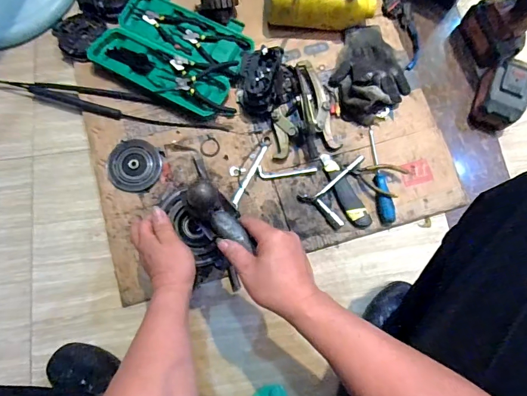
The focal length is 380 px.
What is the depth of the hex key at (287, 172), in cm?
74.9
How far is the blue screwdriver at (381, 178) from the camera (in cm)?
73.0
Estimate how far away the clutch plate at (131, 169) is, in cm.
74.8
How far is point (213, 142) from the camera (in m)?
0.76
